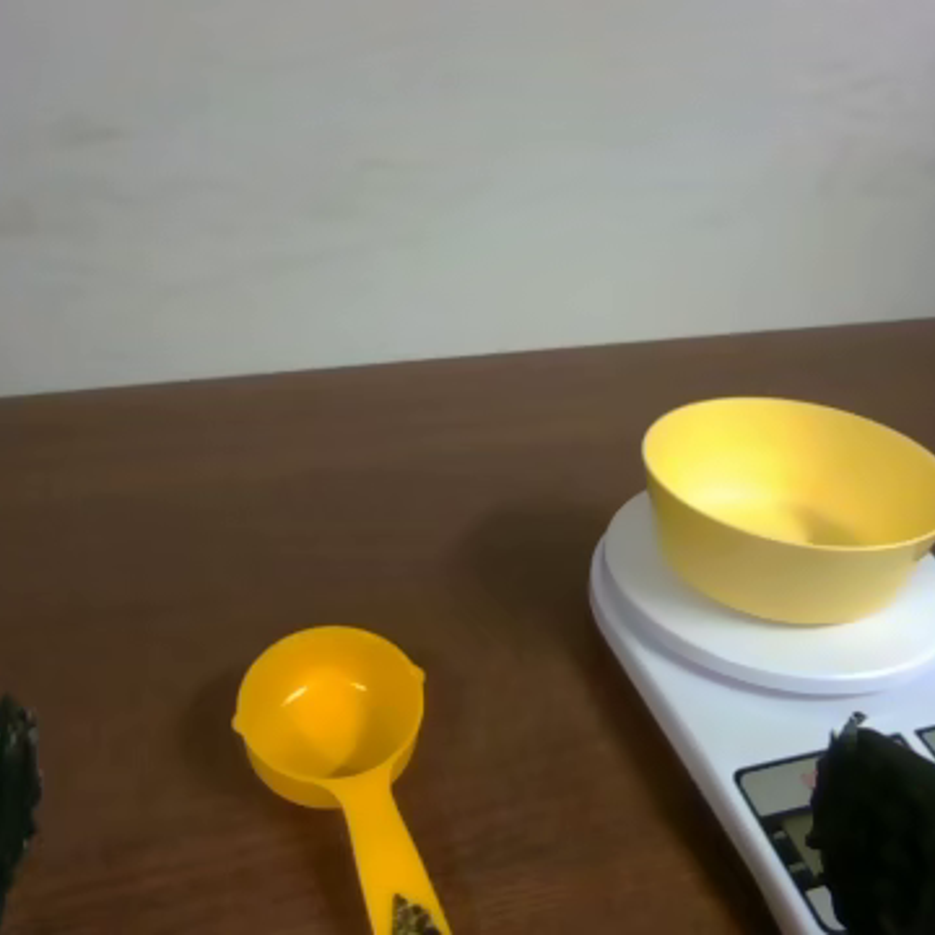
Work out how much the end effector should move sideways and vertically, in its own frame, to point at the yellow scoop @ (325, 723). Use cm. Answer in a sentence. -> Move 4.3 centimeters to the left and 15.1 centimeters down.
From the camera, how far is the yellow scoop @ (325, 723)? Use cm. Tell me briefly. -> Close to 31.5 centimeters.
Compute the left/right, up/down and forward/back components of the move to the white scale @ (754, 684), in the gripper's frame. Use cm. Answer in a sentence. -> The fingertips will meet the white scale @ (754, 684) after a gripper-frame move of 11.5 centimeters to the right, 13.5 centimeters down and 17.2 centimeters forward.
